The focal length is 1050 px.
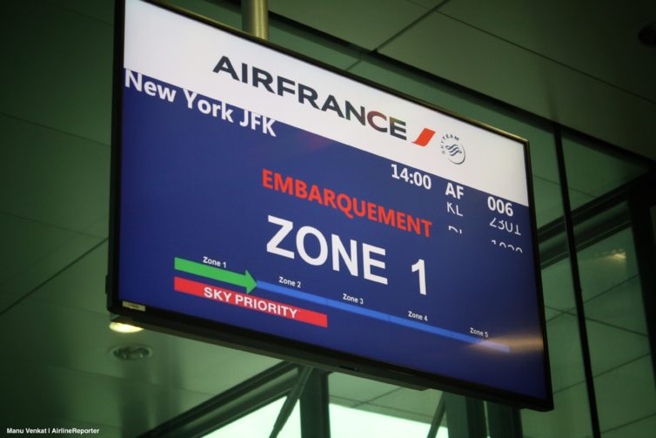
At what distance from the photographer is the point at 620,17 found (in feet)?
15.0

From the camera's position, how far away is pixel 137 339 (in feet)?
17.5

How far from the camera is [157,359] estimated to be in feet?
17.7

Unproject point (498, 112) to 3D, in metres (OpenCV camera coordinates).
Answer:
(0.84, -0.53, 5.21)

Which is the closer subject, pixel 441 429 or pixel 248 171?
pixel 248 171

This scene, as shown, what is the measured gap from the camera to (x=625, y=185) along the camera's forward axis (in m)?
5.54

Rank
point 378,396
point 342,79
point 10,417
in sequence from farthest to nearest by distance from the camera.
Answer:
point 10,417 → point 378,396 → point 342,79

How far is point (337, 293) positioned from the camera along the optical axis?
290 centimetres

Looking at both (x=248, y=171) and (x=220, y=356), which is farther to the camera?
(x=220, y=356)

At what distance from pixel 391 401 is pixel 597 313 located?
1.27 meters

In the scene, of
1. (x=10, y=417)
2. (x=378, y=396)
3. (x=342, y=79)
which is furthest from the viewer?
(x=10, y=417)

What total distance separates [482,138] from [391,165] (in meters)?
0.48

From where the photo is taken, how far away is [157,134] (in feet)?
9.29

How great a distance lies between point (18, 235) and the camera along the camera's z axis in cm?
494

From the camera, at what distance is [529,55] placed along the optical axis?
189 inches

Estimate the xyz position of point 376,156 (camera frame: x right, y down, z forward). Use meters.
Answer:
(0.15, -0.20, 3.31)

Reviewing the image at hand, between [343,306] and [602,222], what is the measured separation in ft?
9.31

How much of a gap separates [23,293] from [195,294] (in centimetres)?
267

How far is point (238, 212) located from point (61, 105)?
1.88 metres

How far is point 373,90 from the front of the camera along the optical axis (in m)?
3.43

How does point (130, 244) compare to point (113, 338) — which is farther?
point (113, 338)

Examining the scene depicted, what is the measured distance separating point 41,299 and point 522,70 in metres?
2.55

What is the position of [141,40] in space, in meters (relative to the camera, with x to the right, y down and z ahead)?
(-0.52, -0.50, 2.95)
